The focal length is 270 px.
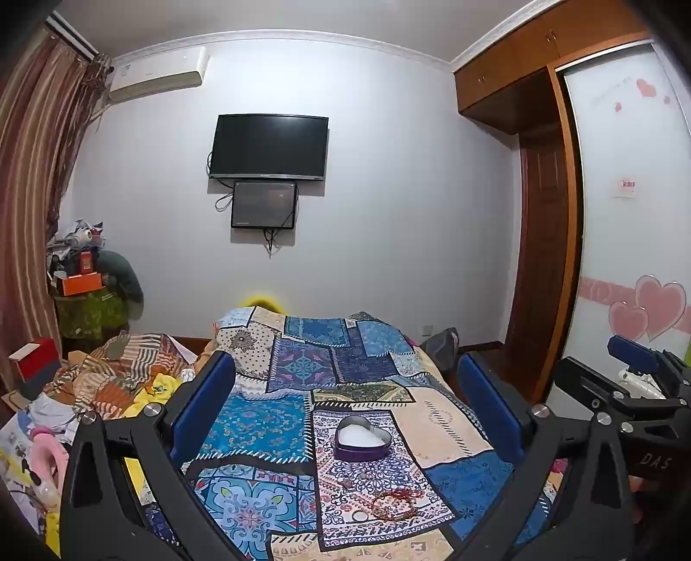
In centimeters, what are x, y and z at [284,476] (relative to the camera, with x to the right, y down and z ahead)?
(-9.2, 29.6, 30.7)

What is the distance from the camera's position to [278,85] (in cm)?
141.1

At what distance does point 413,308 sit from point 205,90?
219.9 centimetres

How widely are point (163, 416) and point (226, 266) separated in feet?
5.44

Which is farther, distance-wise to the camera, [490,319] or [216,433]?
[490,319]

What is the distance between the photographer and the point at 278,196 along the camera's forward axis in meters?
1.49

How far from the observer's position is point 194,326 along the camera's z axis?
1.57 meters

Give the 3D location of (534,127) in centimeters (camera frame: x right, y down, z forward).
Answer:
(156.5, -125.5, 152.2)

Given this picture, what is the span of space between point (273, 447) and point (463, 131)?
7.433ft

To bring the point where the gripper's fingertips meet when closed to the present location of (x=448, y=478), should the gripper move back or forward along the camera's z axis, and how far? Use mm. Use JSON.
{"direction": "forward", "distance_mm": 163}

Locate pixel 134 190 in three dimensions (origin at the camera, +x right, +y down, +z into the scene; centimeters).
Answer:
(-144.9, -60.2, 131.7)

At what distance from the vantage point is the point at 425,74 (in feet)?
5.23

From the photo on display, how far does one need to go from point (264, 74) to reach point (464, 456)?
214.1 cm

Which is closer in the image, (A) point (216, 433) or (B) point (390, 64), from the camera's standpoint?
(A) point (216, 433)

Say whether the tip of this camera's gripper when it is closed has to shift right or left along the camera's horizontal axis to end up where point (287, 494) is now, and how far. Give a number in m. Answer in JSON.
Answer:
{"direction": "left", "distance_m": 0.081}

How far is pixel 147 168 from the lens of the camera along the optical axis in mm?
1316

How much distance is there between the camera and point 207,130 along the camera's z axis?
1.37 meters

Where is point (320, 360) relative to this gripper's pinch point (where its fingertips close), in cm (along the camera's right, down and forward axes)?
(-8.2, 22.6, 68.2)

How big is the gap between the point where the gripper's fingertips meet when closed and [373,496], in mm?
317

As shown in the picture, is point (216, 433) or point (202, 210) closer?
point (216, 433)

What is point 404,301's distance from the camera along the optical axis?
1.87 metres

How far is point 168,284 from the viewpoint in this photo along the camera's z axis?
4.865 feet

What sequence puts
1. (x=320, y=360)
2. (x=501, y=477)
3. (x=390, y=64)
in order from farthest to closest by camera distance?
1. (x=390, y=64)
2. (x=320, y=360)
3. (x=501, y=477)

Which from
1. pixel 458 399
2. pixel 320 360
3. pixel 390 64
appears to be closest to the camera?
pixel 458 399

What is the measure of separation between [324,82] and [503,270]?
2.07m

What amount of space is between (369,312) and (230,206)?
1.16 metres

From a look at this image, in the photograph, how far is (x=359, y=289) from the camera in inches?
70.03
